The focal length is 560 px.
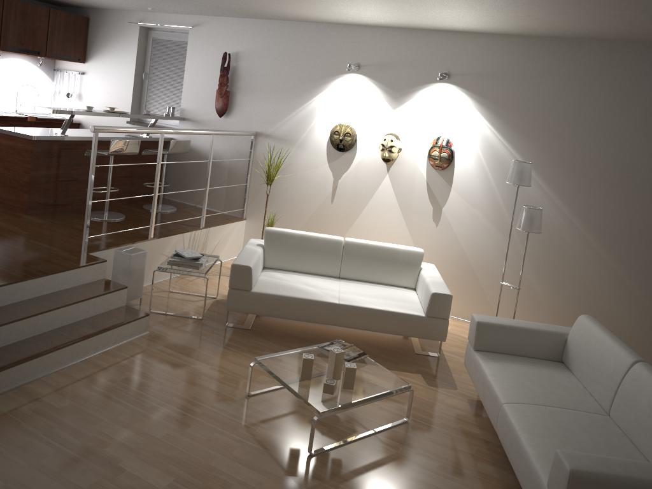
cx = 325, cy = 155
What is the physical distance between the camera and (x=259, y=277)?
4.74m

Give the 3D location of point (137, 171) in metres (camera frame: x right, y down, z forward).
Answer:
(-2.26, 0.20, 6.70)

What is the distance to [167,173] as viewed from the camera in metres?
7.17

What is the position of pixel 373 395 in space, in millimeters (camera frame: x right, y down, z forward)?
(282, 1425, 3313)

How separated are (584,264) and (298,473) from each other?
10.8ft

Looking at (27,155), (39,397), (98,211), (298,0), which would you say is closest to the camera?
(39,397)

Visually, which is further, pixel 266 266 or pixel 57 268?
pixel 266 266

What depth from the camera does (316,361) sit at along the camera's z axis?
3.64m

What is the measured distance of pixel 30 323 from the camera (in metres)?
3.64

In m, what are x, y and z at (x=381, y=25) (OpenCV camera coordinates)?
(0.57, -1.34, 5.72)

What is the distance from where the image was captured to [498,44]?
17.4ft

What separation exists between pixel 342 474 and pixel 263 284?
6.07ft

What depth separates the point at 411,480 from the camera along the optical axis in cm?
297

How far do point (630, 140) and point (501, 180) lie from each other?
1.14 meters

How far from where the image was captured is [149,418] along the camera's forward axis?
3.21 m

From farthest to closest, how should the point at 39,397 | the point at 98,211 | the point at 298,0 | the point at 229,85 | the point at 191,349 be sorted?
the point at 229,85
the point at 98,211
the point at 298,0
the point at 191,349
the point at 39,397

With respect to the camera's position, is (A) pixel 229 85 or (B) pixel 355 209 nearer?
(B) pixel 355 209

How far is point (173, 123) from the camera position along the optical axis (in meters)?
7.28

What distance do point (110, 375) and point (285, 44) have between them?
394 centimetres

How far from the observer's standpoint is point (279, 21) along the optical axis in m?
6.38

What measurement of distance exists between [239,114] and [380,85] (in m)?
1.82

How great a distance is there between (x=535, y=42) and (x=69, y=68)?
6.26 metres

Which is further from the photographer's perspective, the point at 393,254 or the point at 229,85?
the point at 229,85
